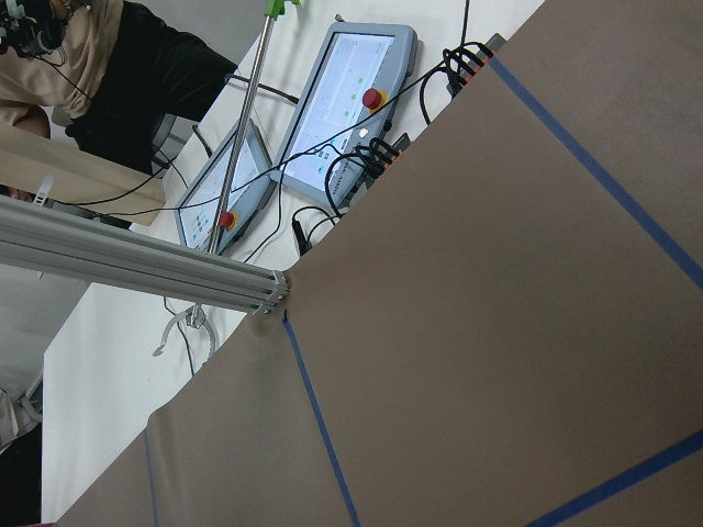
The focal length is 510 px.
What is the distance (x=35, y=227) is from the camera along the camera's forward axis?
0.47 metres

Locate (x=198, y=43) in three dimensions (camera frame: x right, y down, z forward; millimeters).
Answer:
(-454, -643, 1493)

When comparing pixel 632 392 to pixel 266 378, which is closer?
pixel 632 392

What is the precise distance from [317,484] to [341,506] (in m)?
0.04

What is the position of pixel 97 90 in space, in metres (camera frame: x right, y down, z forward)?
(-0.741, -0.497, 1.469)

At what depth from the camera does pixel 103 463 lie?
119.5cm

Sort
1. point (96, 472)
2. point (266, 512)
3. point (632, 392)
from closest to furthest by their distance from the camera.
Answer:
point (632, 392)
point (266, 512)
point (96, 472)

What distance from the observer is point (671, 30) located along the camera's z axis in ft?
1.38

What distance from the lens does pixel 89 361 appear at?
1.40 metres

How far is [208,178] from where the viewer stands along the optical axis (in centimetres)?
110.3

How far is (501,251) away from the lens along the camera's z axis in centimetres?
48.5

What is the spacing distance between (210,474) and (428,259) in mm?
454

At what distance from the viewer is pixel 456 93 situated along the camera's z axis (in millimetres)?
606

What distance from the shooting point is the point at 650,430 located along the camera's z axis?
0.37 meters

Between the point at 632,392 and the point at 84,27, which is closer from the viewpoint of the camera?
the point at 632,392

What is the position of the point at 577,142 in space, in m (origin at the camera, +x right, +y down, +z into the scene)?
(0.202, -0.108, 0.458)

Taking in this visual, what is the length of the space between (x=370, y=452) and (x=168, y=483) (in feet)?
1.40

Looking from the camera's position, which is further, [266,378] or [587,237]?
[266,378]

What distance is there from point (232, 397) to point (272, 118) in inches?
22.50

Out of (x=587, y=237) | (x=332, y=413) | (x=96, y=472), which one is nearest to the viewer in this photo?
(x=587, y=237)

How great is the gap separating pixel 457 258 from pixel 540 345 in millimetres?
123

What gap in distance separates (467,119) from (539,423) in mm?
317

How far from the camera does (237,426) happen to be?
2.313ft
